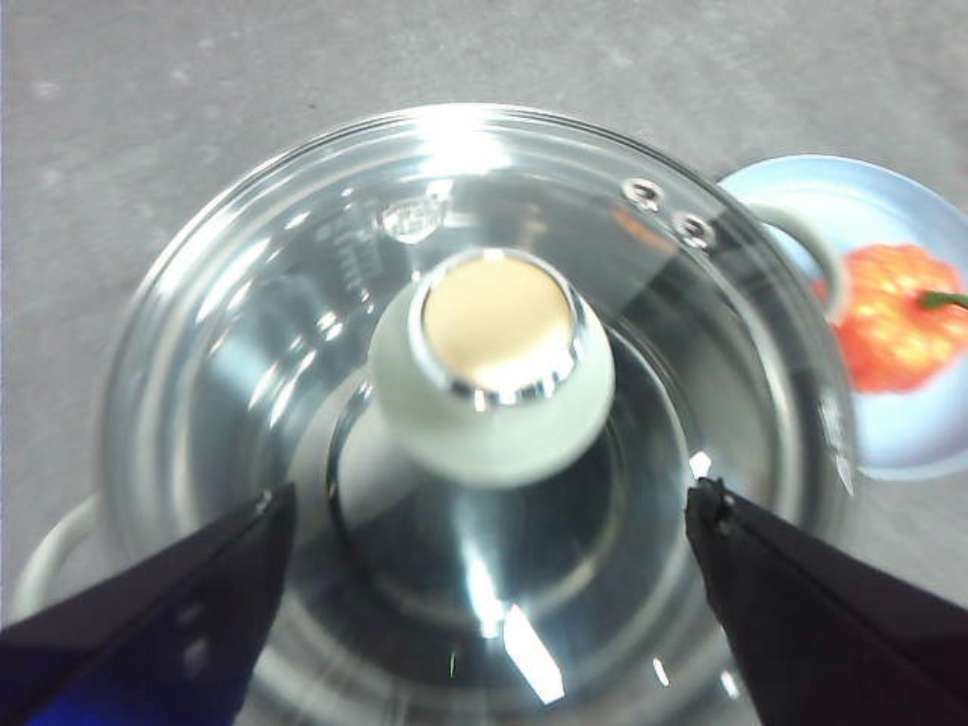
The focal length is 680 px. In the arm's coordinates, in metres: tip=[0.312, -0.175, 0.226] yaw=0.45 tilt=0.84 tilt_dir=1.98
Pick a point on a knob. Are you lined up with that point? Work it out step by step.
Knob: pixel (495, 363)
Going straight down, the gripper lands at: (479, 622)
Gap right in the image ≈ 0.001 m
Gap up in the image ≈ 0.043 m
Image right, in the arm's axes = (cos(yaw), sin(yaw)) = (cos(0.45), sin(0.45)) = (0.900, 0.435)
Image up, in the arm's axes = (-sin(yaw), cos(yaw)) = (-0.435, 0.900)
Move = gap right × image right + gap up × image up = 0.001 × (0.900, 0.435) + 0.043 × (-0.435, 0.900) = (-0.018, 0.039) m
Target = tip + move = (0.312, -0.175) + (-0.018, 0.039) = (0.294, -0.136) m
Length of the move = √((-0.018)² + 0.039²) = 0.043 m
Lined up (within 0.02 m)? 0.043 ≥ 0.02, so no
